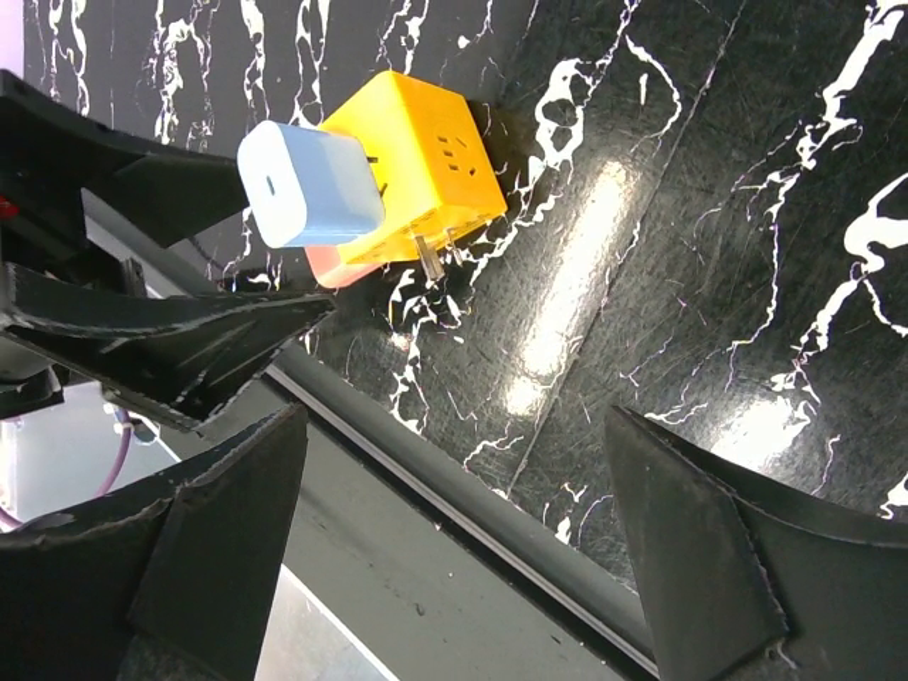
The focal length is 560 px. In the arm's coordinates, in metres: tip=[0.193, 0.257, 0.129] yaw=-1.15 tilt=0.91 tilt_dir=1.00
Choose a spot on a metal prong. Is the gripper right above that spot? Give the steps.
Metal prong: at (430, 258)
Going straight down, the gripper lands at: (608, 356)
Offset right in the image ~ -0.073 m
Offset up in the image ~ 0.043 m
Image right, in the arm's axes = (cos(yaw), sin(yaw)) = (cos(-1.15), sin(-1.15)) = (0.408, -0.913)
Image up, in the arm's axes = (-sin(yaw), cos(yaw)) = (0.913, 0.408)
Move = offset right * image right + offset up * image up = -0.073 * (0.408, -0.913) + 0.043 * (0.913, 0.408) = (0.009, 0.084) m
Target = tip + move = (0.193, 0.257) + (0.009, 0.084) = (0.202, 0.341) m
Distance to move = sqrt(0.009**2 + 0.084**2) = 0.084 m
Lined up (within 0.02 m)? 0.084 >= 0.02, so no
